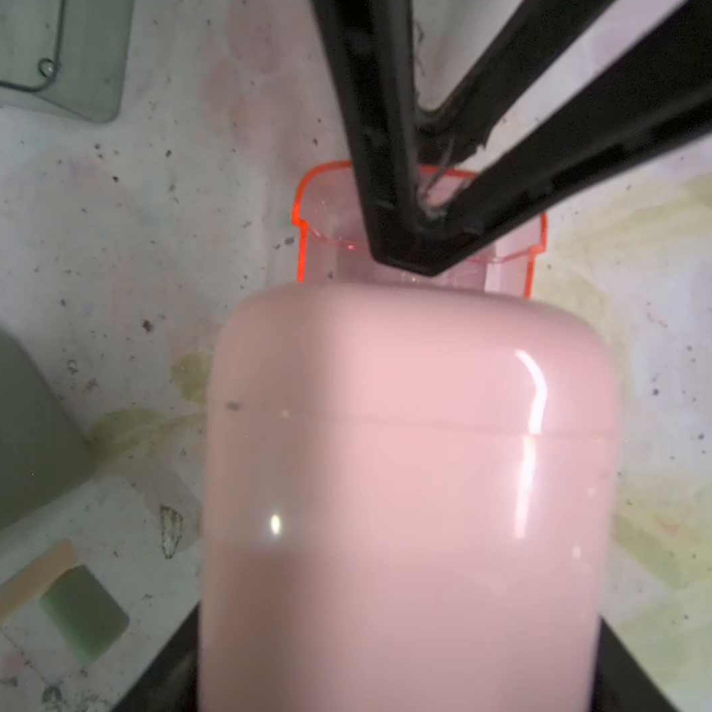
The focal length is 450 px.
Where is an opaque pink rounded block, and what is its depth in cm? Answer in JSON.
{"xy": [415, 416], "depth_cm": 5.2}
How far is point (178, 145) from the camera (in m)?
0.131
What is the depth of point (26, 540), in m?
0.136
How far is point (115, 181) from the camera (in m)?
0.132
